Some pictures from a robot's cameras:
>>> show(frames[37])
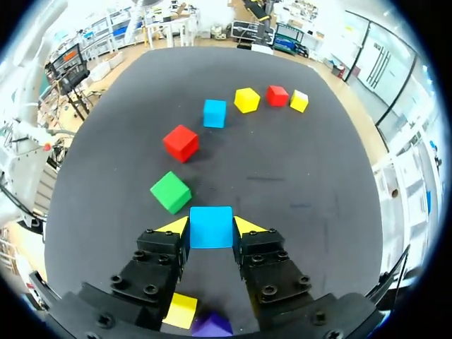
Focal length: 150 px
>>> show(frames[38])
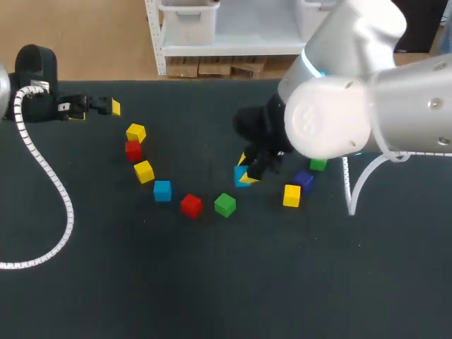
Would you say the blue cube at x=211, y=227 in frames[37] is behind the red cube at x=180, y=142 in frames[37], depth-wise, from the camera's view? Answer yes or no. no
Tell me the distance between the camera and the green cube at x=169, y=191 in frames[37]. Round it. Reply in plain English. From where the picture was taken, the green cube at x=169, y=191 in frames[37] is about 0.14 meters away.
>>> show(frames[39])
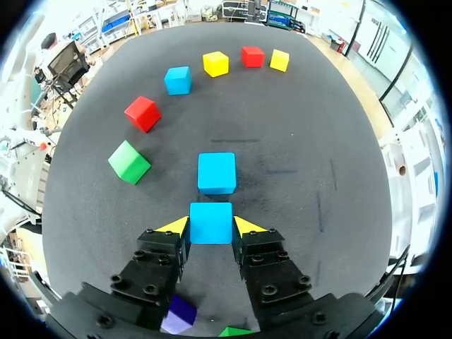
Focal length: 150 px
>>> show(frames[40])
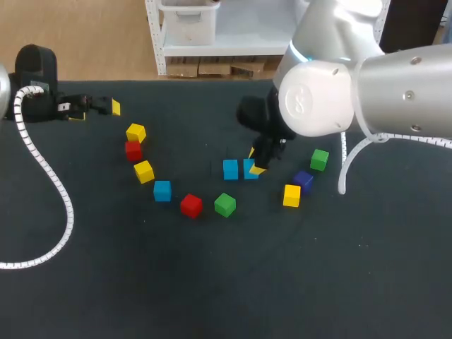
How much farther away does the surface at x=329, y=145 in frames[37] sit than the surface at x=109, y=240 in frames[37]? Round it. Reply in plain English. The depth gap between the surface at x=109, y=240 in frames[37] and the farther surface at x=329, y=145 in frames[37] is 0.09 meters.
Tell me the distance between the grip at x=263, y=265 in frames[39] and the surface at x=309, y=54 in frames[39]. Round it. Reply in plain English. The estimated distance from the surface at x=309, y=54 in frames[39] to the grip at x=263, y=265 in frames[39] is 0.45 meters.
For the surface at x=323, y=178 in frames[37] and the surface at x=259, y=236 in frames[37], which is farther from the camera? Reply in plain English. Of the surface at x=323, y=178 in frames[37] and the surface at x=259, y=236 in frames[37], the one with the larger depth is the surface at x=323, y=178 in frames[37].
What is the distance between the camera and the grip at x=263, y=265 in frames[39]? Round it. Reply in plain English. The distance between the lens and the grip at x=263, y=265 in frames[39] is 0.06 meters.
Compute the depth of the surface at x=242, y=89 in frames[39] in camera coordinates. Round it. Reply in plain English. Relative to the camera, the surface at x=242, y=89 in frames[39] sits at a depth of 0.19 meters.
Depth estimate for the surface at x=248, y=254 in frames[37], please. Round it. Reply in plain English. Along the camera's viewing axis, the surface at x=248, y=254 in frames[37] is 0.06 meters out.
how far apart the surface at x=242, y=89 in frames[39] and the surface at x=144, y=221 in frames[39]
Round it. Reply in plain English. The direct distance between the surface at x=242, y=89 in frames[39] and the surface at x=144, y=221 in frames[39] works out to 0.21 meters.
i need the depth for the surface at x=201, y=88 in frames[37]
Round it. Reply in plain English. From where the picture was taken, the surface at x=201, y=88 in frames[37] is about 0.27 meters away.
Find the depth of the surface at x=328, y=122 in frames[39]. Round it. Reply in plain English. Relative to the camera, the surface at x=328, y=122 in frames[39] sits at a depth of 0.17 meters.
